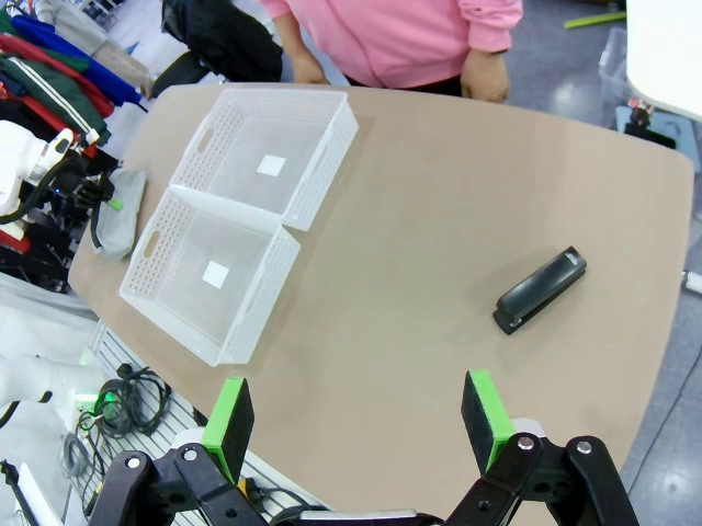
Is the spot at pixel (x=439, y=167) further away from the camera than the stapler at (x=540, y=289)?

yes

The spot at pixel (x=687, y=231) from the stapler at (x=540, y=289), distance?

9.0 inches

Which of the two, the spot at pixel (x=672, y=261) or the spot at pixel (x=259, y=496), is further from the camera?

the spot at pixel (x=259, y=496)

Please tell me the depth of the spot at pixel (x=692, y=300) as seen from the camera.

40.9 inches

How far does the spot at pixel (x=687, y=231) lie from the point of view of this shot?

14.3 inches

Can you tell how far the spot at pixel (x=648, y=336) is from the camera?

13.9 inches

